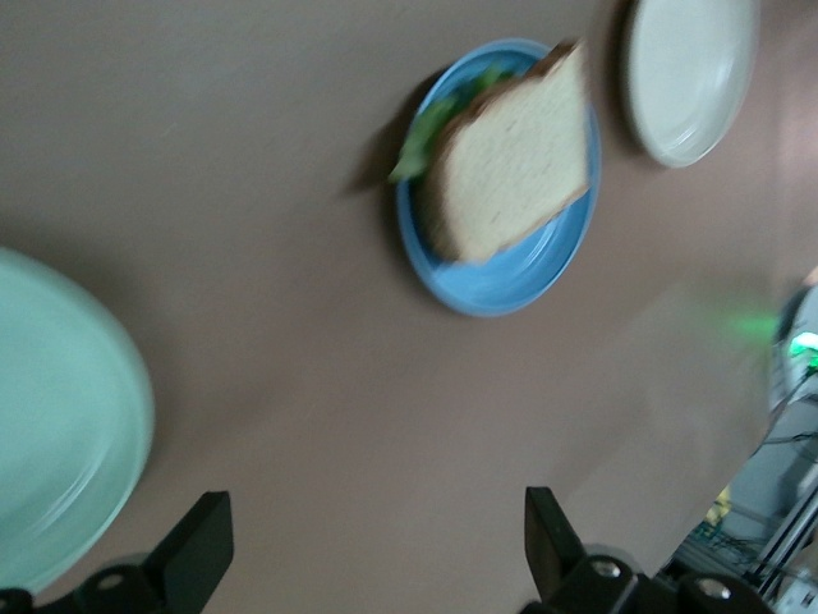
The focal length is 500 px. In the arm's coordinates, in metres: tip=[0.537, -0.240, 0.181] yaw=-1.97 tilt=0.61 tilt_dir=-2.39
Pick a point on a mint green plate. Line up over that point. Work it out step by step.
Mint green plate: at (74, 386)
Where the gripper would land: (236, 332)
Offset right in the picture ≈ -0.090 m
Offset up in the picture ≈ -0.008 m
Picture right, in the arm's axes = (cos(yaw), sin(yaw)) = (cos(-1.97), sin(-1.97)) = (-0.389, -0.921)
Picture up, in the arm's axes = (-sin(yaw), cos(yaw)) = (0.921, -0.389)
Move = offset right * picture right + offset up * picture up = -0.090 * (-0.389, -0.921) + (-0.008) * (0.921, -0.389) = (0.028, 0.086) m
New position = tip + move = (0.537, -0.240) + (0.028, 0.086) = (0.565, -0.154) m
Distance to move = sqrt(0.028^2 + 0.086^2) = 0.090 m
Lined up before the move (within 0.02 m)? 0.090 >= 0.02, so no
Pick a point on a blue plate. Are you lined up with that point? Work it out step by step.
Blue plate: at (499, 287)
Where the gripper would land: (236, 332)
Offset right in the picture ≈ 0.217 m
Offset up in the picture ≈ -0.004 m
Picture right, in the arm's axes = (cos(yaw), sin(yaw)) = (cos(-1.97), sin(-1.97)) = (-0.389, -0.921)
Picture up, in the arm's axes = (-sin(yaw), cos(yaw)) = (0.921, -0.389)
Move = offset right * picture right + offset up * picture up = 0.217 * (-0.389, -0.921) + (-0.004) * (0.921, -0.389) = (-0.088, -0.198) m
New position = tip + move = (0.537, -0.240) + (-0.088, -0.198) = (0.449, -0.438) m
Distance to move = sqrt((-0.088)^2 + (-0.198)^2) = 0.217 m
Lined up (within 0.02 m)? 0.217 >= 0.02, so no
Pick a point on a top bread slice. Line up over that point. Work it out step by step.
Top bread slice: at (509, 159)
Where the gripper would land: (236, 332)
Offset right in the picture ≈ 0.193 m
Offset up in the picture ≈ 0.101 m
Picture right, in the arm's axes = (cos(yaw), sin(yaw)) = (cos(-1.97), sin(-1.97)) = (-0.389, -0.921)
Picture up, in the arm's axes = (-sin(yaw), cos(yaw)) = (0.921, -0.389)
Move = offset right * picture right + offset up * picture up = 0.193 * (-0.389, -0.921) + 0.101 * (0.921, -0.389) = (0.018, -0.217) m
New position = tip + move = (0.537, -0.240) + (0.018, -0.217) = (0.555, -0.457) m
Distance to move = sqrt(0.018^2 + (-0.217)^2) = 0.218 m
Lined up before the move (within 0.02 m)? 0.218 >= 0.02, so no
